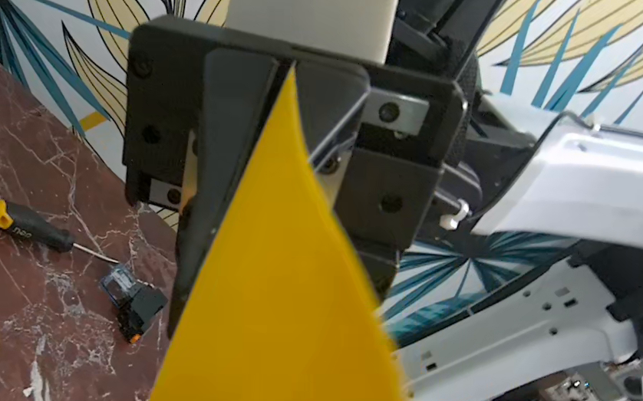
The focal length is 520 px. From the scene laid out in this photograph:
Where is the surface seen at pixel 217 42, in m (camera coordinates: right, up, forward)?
(-0.031, 0.042, 0.152)

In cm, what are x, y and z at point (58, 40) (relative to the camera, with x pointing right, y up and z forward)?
(-31.9, 18.8, 59.7)

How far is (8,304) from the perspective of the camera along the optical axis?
0.366 m

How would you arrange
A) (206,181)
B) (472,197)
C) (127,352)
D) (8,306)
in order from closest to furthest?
1. (206,181)
2. (472,197)
3. (8,306)
4. (127,352)

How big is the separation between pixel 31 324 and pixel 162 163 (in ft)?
0.950

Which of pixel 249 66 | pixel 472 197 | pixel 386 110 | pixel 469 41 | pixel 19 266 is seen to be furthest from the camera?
pixel 19 266

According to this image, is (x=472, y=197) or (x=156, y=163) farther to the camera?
(x=472, y=197)

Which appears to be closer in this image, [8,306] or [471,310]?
[8,306]

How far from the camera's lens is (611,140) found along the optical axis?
1.126 ft

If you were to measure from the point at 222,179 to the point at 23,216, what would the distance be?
0.376 metres

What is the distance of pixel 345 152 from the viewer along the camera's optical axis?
15.0 cm

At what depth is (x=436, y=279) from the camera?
2.724 ft

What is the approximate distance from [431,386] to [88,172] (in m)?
0.427

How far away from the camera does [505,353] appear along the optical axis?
17.29 inches

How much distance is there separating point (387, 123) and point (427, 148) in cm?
1.5

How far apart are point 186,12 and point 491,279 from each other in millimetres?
553

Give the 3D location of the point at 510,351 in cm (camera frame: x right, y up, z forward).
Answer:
(13.5, -11.0, 43.9)

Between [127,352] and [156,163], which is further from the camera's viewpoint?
[127,352]

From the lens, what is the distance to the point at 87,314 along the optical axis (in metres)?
0.441

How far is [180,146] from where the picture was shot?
0.566 ft

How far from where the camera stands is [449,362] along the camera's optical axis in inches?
17.70

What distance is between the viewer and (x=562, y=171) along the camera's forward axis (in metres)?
0.316

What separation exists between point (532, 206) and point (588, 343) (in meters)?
0.163
